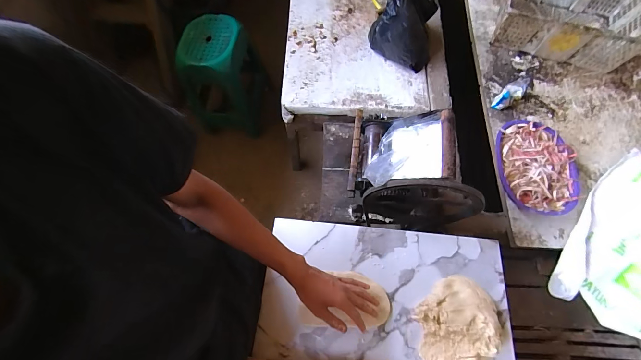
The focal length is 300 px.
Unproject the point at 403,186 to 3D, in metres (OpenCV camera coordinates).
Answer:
(0.164, 0.012, 0.588)

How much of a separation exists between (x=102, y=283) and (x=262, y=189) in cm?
134.2

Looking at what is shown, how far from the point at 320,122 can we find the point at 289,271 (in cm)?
74.8

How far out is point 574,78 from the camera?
1094 mm

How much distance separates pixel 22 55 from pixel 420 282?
0.65 meters

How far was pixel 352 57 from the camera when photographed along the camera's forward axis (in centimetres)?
117.7

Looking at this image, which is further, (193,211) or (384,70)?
(384,70)

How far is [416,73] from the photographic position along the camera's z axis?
113.2cm

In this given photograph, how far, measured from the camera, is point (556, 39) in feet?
3.46

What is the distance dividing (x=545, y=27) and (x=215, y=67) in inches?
49.81

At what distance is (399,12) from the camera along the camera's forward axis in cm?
100.0

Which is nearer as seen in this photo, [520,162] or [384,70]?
[520,162]

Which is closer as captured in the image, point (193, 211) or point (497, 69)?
point (193, 211)

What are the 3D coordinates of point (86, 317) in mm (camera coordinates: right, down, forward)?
(-162, 95, 207)

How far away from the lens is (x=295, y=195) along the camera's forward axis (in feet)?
5.10

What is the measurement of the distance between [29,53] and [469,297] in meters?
0.68

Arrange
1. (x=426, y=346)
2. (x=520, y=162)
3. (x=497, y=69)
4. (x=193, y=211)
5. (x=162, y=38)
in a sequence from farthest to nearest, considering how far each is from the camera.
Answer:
(x=162, y=38) → (x=497, y=69) → (x=520, y=162) → (x=426, y=346) → (x=193, y=211)

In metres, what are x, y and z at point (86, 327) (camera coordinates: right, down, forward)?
(-0.162, 0.102, 0.207)

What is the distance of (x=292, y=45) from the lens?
1.19 m

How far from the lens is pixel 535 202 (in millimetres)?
843

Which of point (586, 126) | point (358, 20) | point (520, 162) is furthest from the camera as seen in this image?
point (358, 20)

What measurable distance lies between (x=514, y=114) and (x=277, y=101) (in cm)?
109.0

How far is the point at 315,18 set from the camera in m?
1.25
